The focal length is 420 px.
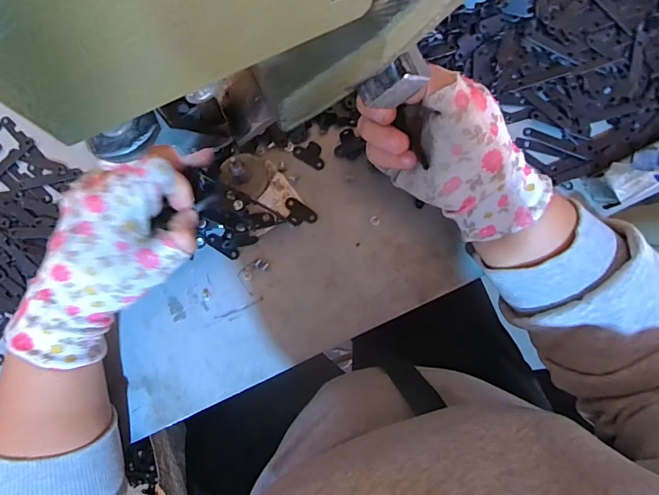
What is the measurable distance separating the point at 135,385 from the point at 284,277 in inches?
5.75

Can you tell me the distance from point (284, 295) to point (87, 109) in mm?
249

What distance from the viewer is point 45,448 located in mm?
243

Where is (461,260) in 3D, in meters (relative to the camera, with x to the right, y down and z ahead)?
(0.106, 0.010, 0.353)

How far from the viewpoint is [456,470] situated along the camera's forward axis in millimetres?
271

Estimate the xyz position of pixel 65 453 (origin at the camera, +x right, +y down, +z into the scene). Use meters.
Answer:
(-0.166, 0.130, 0.250)

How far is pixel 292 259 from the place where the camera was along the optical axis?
34.1 centimetres

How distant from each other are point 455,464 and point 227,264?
0.213 m

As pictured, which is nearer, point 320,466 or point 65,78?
point 65,78

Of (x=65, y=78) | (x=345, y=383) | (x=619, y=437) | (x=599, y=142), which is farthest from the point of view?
(x=345, y=383)

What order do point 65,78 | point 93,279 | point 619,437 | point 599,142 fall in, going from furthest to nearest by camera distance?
point 599,142 > point 619,437 > point 93,279 > point 65,78

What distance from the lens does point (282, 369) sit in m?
0.329

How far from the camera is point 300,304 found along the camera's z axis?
1.105ft

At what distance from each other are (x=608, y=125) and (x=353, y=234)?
0.228 m

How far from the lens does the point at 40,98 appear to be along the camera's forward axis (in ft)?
0.289

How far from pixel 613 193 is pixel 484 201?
13.2 centimetres

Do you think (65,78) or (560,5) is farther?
(560,5)

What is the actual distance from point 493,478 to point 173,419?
0.228 m

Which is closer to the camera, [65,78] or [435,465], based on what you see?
[65,78]

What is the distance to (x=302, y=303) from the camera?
337 millimetres

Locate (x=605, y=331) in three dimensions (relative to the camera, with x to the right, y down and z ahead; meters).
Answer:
(0.183, 0.056, 0.298)

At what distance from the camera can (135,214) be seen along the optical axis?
0.819 feet

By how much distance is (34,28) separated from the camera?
72 mm
